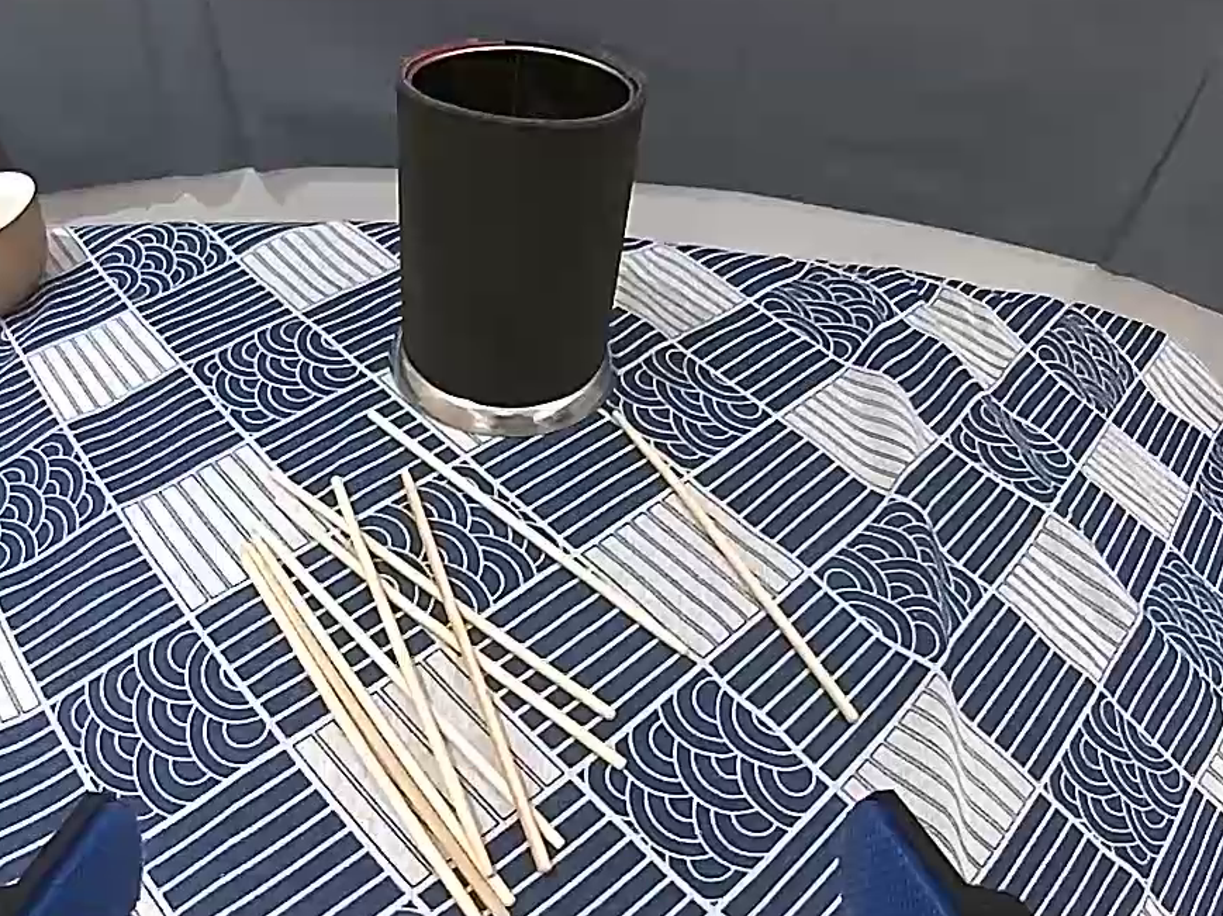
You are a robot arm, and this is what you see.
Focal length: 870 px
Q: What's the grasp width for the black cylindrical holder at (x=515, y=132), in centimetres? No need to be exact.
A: Maybe 10 cm.
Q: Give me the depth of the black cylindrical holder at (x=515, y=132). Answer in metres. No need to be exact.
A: It's 0.30 m away.
